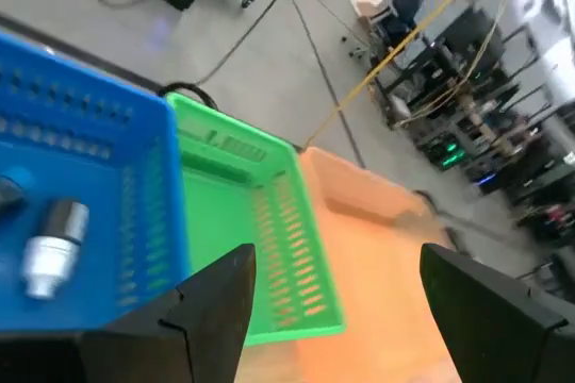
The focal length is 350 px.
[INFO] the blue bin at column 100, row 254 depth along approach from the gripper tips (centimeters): 6.5
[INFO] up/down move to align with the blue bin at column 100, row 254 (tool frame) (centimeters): 3.7 down
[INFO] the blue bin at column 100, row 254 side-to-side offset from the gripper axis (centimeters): 12.0 to the left
